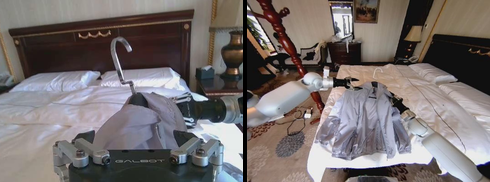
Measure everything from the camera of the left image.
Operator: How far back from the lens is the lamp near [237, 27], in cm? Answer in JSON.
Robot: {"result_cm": 130.5}
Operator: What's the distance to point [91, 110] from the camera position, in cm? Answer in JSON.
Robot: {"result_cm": 105.8}
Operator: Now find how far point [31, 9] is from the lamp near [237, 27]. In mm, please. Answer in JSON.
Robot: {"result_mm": 1997}
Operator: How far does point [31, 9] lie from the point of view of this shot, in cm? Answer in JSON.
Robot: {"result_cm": 195.6}
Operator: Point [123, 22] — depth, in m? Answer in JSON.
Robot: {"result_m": 1.769}
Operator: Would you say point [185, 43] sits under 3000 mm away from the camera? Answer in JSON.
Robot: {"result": true}
